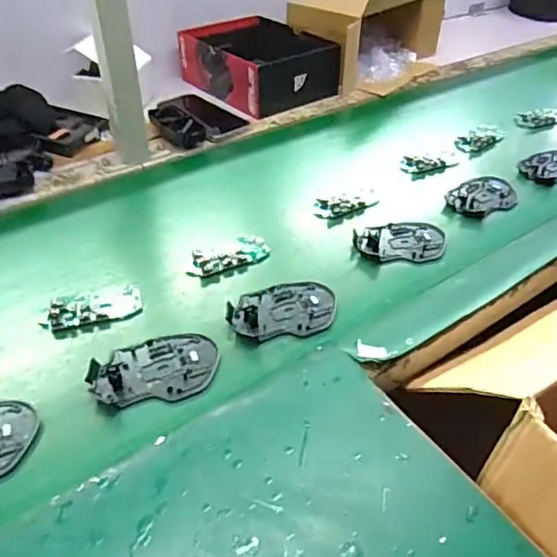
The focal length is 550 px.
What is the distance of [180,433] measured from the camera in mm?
464

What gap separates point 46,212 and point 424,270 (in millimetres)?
471

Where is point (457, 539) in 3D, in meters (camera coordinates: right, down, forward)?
(0.130, 0.190, 0.402)

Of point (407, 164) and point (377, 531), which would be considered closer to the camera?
point (377, 531)

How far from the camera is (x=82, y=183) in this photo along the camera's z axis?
74.7cm

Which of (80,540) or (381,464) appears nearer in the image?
(80,540)

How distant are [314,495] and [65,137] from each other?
626 mm

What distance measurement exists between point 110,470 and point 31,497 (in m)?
0.058

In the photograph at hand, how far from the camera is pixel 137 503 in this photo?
41.8 cm

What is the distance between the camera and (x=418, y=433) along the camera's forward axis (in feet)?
1.533

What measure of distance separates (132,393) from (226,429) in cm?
9.5

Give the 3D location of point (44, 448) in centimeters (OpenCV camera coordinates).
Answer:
(-19.0, 13.7, 45.6)

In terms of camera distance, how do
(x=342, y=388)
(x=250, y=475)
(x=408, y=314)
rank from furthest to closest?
(x=408, y=314) > (x=342, y=388) > (x=250, y=475)

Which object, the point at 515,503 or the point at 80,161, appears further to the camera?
the point at 80,161

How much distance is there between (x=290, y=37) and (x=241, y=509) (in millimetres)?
893

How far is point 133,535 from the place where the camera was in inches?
15.79

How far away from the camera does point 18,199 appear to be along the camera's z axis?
71.4 centimetres

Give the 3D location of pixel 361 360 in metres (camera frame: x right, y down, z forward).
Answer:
(0.078, 0.077, 0.521)

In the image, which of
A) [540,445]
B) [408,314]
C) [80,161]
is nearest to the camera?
[540,445]

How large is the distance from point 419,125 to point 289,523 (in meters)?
0.710

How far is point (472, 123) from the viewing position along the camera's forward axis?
0.914 metres

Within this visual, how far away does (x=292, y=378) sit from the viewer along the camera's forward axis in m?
0.507

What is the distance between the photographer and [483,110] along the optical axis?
96.8 cm
